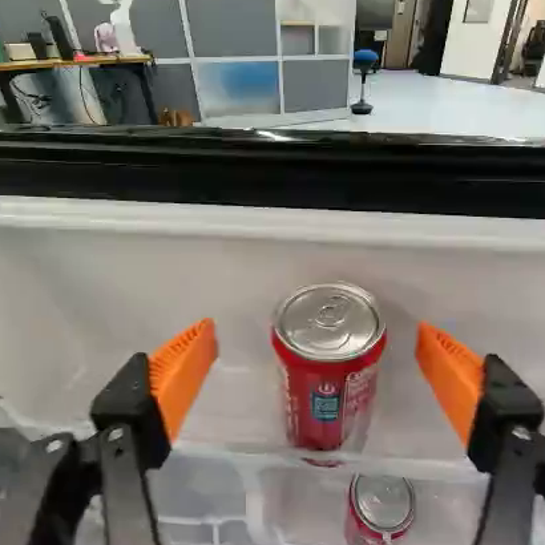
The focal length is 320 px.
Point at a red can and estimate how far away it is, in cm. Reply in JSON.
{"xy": [328, 332], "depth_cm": 14.9}
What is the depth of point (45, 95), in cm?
252.3
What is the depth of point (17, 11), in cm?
213.4
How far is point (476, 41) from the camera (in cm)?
666.3
